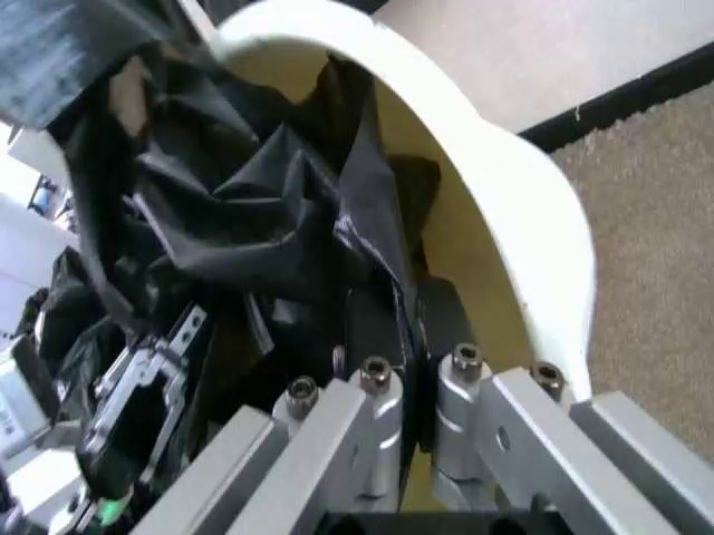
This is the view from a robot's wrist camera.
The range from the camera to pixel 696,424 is 0.408 m.
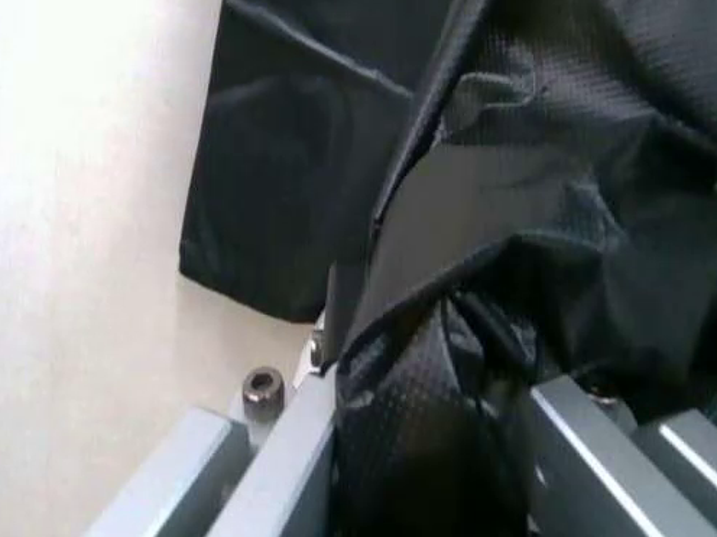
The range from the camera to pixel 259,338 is 0.414 m.
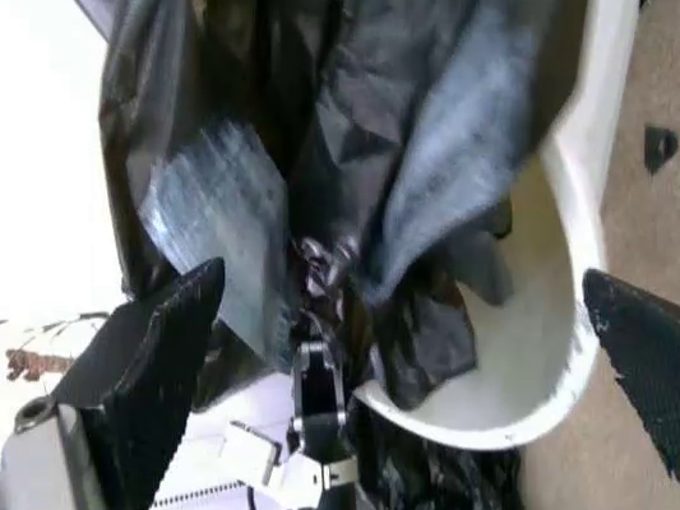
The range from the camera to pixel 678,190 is 0.522 m.
